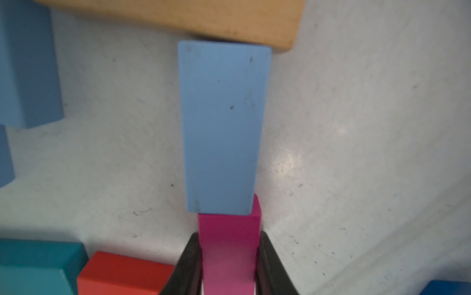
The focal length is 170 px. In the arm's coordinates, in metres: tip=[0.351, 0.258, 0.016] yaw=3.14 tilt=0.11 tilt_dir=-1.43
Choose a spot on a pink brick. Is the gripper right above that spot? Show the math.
Pink brick: pixel (229, 245)
Spot straight below the gripper: (232, 241)
Error right in the picture ≈ -0.001 m
Error up in the picture ≈ 0.012 m, after correcting for the viewing angle (in raw pixels, the point is below the landing spot)
Picture right, in the arm's axes = (cos(yaw), sin(yaw)) = (cos(3.14), sin(3.14)) = (-1.000, 0.002)
Picture up, in the arm's axes = (-sin(yaw), cos(yaw)) = (-0.002, -1.000)
Move = error right * picture right + error up * picture up = -0.001 * (-1.000, 0.002) + 0.012 * (-0.002, -1.000) = (0.001, -0.012) m
Goal = tip + move = (0.351, 0.258) + (0.001, -0.012) = (0.352, 0.246) m
Distance to move = sqrt(0.001^2 + (-0.012)^2) = 0.012 m
Lined up (within 0.02 m)? 0.012 < 0.02, so yes
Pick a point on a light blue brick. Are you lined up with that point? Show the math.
Light blue brick: pixel (221, 127)
Spot straight below the gripper: (232, 241)
Error right in the picture ≈ -0.004 m
Error up in the picture ≈ 0.066 m
Picture right, in the arm's axes = (cos(yaw), sin(yaw)) = (cos(3.14), sin(3.14)) = (-1.000, 0.002)
Picture up, in the arm's axes = (-sin(yaw), cos(yaw)) = (-0.002, -1.000)
Move = error right * picture right + error up * picture up = -0.004 * (-1.000, 0.002) + 0.066 * (-0.002, -1.000) = (0.004, -0.066) m
Goal = tip + move = (0.351, 0.258) + (0.004, -0.066) = (0.355, 0.192) m
Distance to move = sqrt(0.004^2 + (-0.066)^2) = 0.066 m
Lined up (within 0.02 m)? 0.066 >= 0.02, so no
